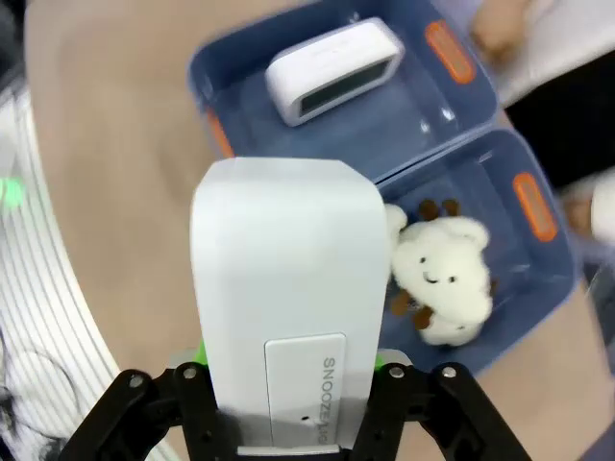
Pixel (x=317, y=79) — depth in millimeters? 306 mm
Pixel (x=454, y=192) — depth in millimeters? 376 mm
Pixel (x=226, y=81) — depth in millimeters? 362 mm
Pixel (x=233, y=328) — depth in millimeters? 79 mm
Pixel (x=138, y=31) — depth in millimeters? 393 mm
Pixel (x=75, y=54) — depth in millimeters? 387 mm
In this picture, how far from the camera is pixel (x=245, y=185) in millimeters? 79 mm
From pixel (x=226, y=81), how far is pixel (x=245, y=185) in millimeters? 337 mm
